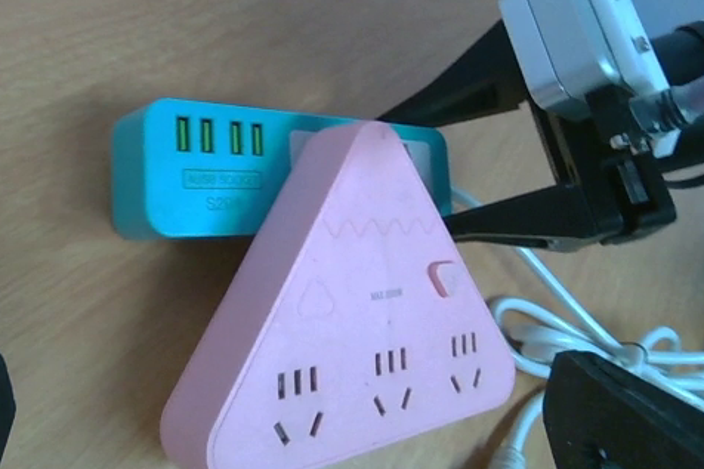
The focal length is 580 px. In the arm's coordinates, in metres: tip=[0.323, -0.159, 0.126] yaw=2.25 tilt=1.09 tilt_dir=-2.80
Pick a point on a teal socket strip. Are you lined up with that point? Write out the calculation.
Teal socket strip: at (206, 159)
Spot straight below the gripper: (79, 442)
Gap right in the picture ≈ 0.017 m
Gap up in the picture ≈ 0.091 m
Picture right, in the arm's axes = (cos(yaw), sin(yaw)) = (cos(2.25), sin(2.25)) = (-0.628, 0.778)
Picture up, in the arm's axes = (-sin(yaw), cos(yaw)) = (-0.778, -0.628)
Move = gap right × picture right + gap up × picture up = 0.017 × (-0.628, 0.778) + 0.091 × (-0.778, -0.628) = (-0.081, -0.044) m
Goal = tip + move = (0.323, -0.159) + (-0.081, -0.044) = (0.242, -0.203) m
Distance to move = √((-0.081)² + (-0.044)²) = 0.092 m
Lined up (within 0.02 m)? 0.092 ≥ 0.02, so no
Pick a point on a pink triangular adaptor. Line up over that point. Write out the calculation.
Pink triangular adaptor: at (346, 314)
Spot straight below the gripper: (79, 442)
Gap right in the picture ≈ 0.065 m
Gap up in the picture ≈ 0.039 m
Picture right, in the arm's axes = (cos(yaw), sin(yaw)) = (cos(2.25), sin(2.25)) = (-0.628, 0.778)
Picture up, in the arm's axes = (-sin(yaw), cos(yaw)) = (-0.778, -0.628)
Move = gap right × picture right + gap up × picture up = 0.065 × (-0.628, 0.778) + 0.039 × (-0.778, -0.628) = (-0.071, 0.026) m
Goal = tip + move = (0.323, -0.159) + (-0.071, 0.026) = (0.252, -0.133) m
Distance to move = √((-0.071)² + 0.026²) = 0.076 m
Lined up to begin with (within 0.02 m)? 0.076 ≥ 0.02, so no
